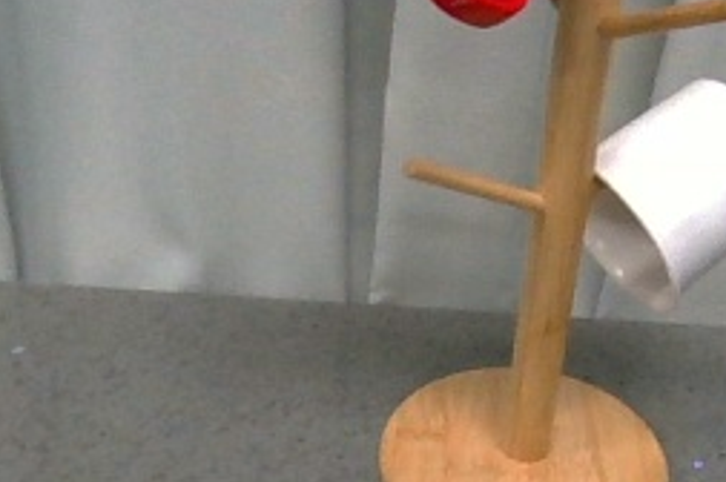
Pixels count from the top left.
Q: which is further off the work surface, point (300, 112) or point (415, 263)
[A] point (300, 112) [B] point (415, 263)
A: A
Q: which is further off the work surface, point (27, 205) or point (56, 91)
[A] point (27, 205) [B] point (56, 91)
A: B
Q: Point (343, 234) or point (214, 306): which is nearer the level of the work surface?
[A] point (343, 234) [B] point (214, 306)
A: B
